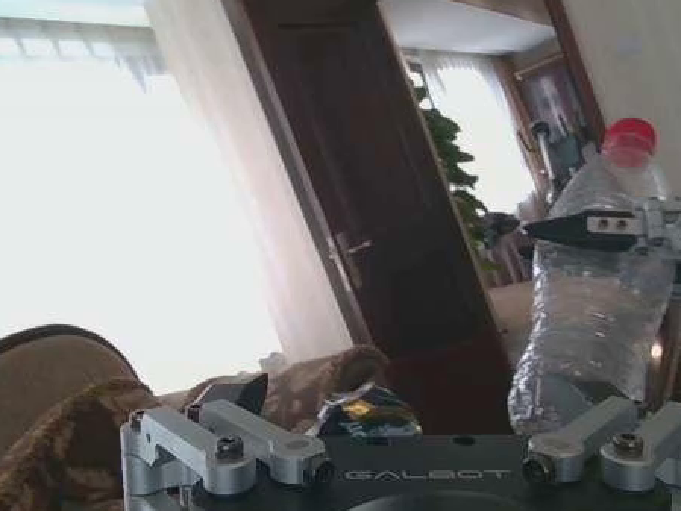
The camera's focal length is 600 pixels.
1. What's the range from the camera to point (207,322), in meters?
~3.0m
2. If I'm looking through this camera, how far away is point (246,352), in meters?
~3.2m
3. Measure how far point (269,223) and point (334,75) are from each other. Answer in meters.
~0.7m
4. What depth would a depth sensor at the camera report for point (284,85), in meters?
~2.3m
